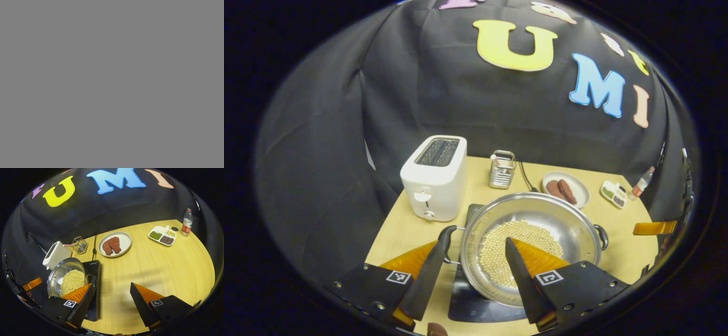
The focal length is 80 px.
1. What is the depth value of the black induction cooktop at (x=93, y=267) (mm)? No need to be exact. Don't use digits.
three hundred forty-one millimetres
2. quick q: the spot at pixel (x=57, y=218) farther from cam than the spot at pixel (x=107, y=293)?
yes
3. depth from camera for the spot at pixel (x=168, y=253)
Measure in mm. No need to be exact. Don't use digits.
two hundred eighty-eight millimetres
4. Is the spot at pixel (x=117, y=292) nearer than 500 millimetres to the camera or not?
yes
5. Identify the one closer to the camera: the spot at pixel (x=70, y=220) or the spot at pixel (x=87, y=295).
the spot at pixel (x=87, y=295)
6. What is the distance between the camera and the spot at pixel (x=140, y=231) (mm)? No need to be exact. Don't use digits.
four hundred sixty-eight millimetres
7. Estimate, in the real 3D scene, the distance from the black induction cooktop at (x=93, y=267) to the spot at pixel (x=168, y=253). Measure in mm. No need to be exact. Don't use digits.
three hundred seventy-seven millimetres
